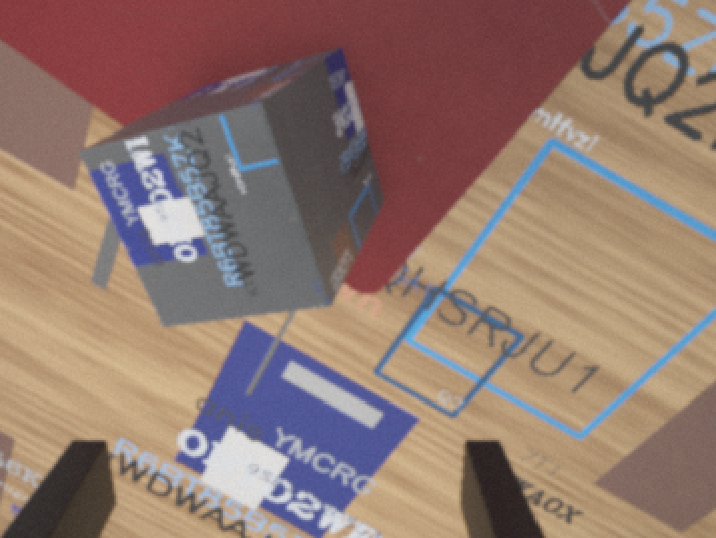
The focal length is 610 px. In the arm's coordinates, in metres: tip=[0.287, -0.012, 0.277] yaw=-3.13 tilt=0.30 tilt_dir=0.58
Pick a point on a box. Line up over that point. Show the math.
Box: at (243, 193)
Going straight down, the gripper lands at: (425, 149)
Offset right in the image ~ -0.046 m
Offset up in the image ~ 0.013 m (measured in the arm's xy plane; from this camera angle, the point appears below the landing spot)
Image right, in the arm's axes = (cos(yaw), sin(yaw)) = (cos(-3.13), sin(-3.13)) = (-1.000, -0.012)
Image up, in the arm's axes = (-sin(yaw), cos(yaw)) = (0.012, -1.000)
Move = offset right * image right + offset up * image up = -0.046 * (-1.000, -0.012) + 0.013 * (0.012, -1.000) = (0.046, -0.012) m
New position = tip + move = (0.287, -0.012) + (0.046, -0.012) = (0.333, -0.024) m
Distance to move = sqrt(0.046**2 + (-0.012)**2) = 0.048 m
Lined up before the move (within 0.02 m)? 0.048 >= 0.02, so no
